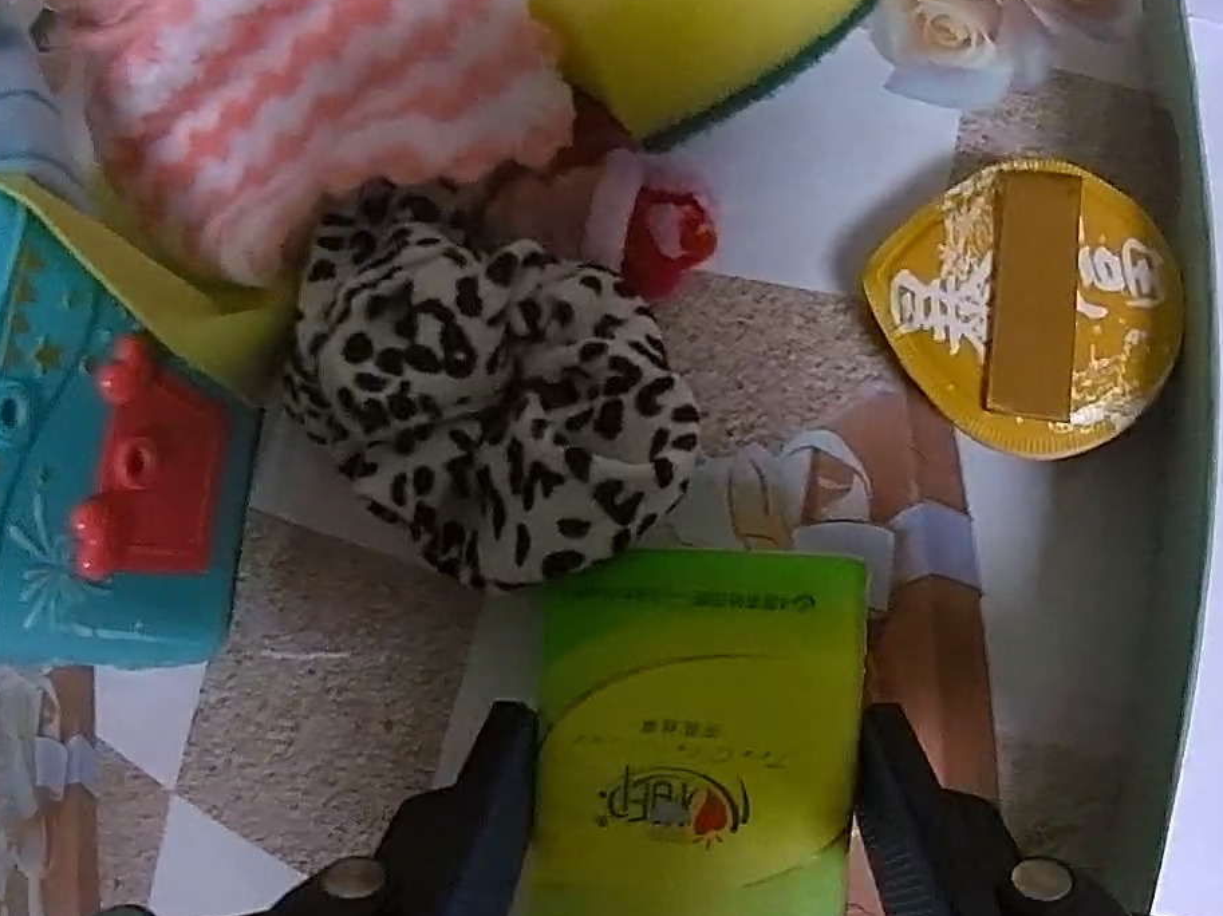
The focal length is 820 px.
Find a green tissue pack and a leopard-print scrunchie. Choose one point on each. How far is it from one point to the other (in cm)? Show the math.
Green tissue pack: at (705, 683), depth ≈ 10.9 cm
Leopard-print scrunchie: at (504, 405), depth ≈ 10.9 cm
Offset in the image plane ≈ 4.6 cm
Depth offset = 10.9 - 10.9 = 0.0 cm
Straight-line distance = sqrt(offset in the image plane^2 + depth offset^2) = sqrt(4.6^2 + 0.0^2) = 4.6 cm
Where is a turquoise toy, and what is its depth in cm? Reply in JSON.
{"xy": [12, 477], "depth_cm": 8.5}
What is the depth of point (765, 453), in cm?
13.5
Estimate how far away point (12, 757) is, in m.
0.150
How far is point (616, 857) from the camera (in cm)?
10.7
